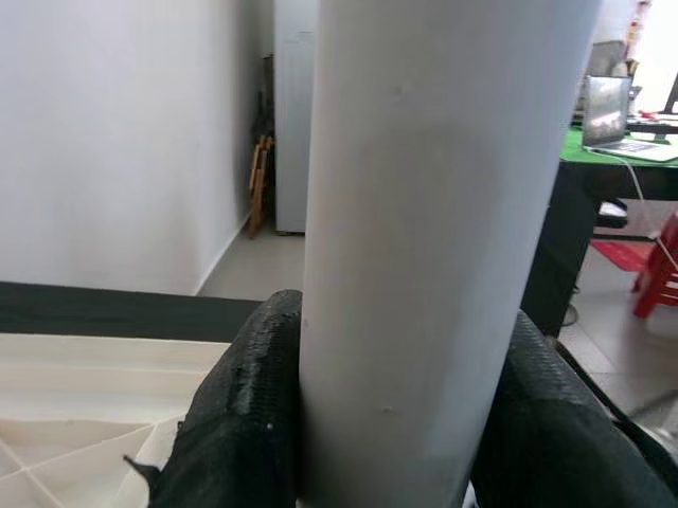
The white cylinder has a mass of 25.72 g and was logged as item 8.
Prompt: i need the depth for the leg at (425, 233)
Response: ~54 mm

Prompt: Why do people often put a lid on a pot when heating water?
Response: A lid keeps heat in, so the water boils sooner.

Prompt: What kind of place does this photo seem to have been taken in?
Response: It seems to be an indoor room with white walls and a pale tiled floor.

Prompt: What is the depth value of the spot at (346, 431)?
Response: ~62 mm

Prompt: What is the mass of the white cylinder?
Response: 25.72 g

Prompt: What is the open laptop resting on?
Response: The laptop is resting on a table with a green top.

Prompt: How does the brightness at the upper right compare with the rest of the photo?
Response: The upper right corner is very bright and washed out compared with the rest.

